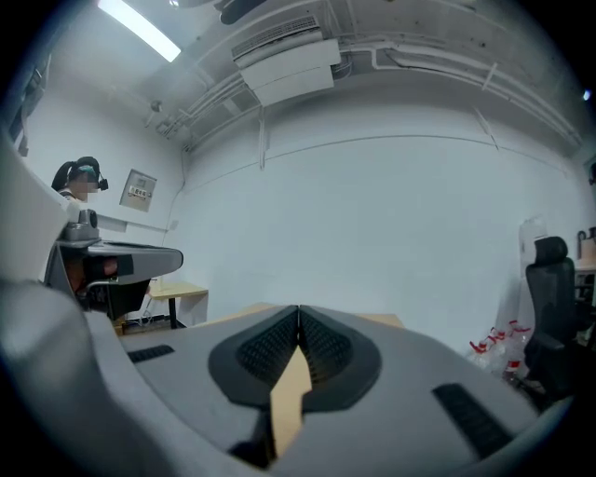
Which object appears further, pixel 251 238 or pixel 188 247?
pixel 188 247

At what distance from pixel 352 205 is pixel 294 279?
2.036 feet

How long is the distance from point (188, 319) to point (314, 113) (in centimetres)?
269.3

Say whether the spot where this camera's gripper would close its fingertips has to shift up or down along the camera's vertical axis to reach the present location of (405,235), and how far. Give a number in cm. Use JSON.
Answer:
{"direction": "up", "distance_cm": 6.0}

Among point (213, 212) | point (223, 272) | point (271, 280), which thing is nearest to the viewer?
point (271, 280)

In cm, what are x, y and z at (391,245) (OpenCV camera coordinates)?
(55.0, 5.4, 74.8)

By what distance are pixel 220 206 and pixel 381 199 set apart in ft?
4.749

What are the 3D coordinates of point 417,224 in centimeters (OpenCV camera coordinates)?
(72.3, -7.0, 70.9)

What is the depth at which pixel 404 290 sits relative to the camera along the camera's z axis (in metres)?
0.670

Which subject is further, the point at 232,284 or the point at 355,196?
the point at 232,284

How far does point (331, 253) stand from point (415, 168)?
0.850 m

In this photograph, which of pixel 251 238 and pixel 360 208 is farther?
pixel 251 238

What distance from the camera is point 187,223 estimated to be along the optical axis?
1.542 m

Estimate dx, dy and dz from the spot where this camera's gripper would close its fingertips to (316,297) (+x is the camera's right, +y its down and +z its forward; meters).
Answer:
(0.115, 0.335, 0.739)

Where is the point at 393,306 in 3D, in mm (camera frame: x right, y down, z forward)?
(543, 401, 674)

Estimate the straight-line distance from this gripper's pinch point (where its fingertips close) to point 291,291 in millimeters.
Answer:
868

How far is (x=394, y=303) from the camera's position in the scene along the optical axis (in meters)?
0.675

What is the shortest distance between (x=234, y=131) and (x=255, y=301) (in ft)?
6.763

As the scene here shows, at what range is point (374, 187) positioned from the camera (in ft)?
2.766

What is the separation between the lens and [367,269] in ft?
2.536

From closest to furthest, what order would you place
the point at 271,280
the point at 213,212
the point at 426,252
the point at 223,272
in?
the point at 426,252 < the point at 271,280 < the point at 223,272 < the point at 213,212

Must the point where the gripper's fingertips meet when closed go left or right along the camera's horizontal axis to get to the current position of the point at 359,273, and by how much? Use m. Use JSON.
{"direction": "right", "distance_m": 0.368}

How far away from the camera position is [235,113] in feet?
4.644

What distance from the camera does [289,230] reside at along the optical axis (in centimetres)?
100.4

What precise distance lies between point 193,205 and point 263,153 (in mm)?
1151

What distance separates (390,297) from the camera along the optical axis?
0.690 metres

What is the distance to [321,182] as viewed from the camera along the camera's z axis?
0.984m
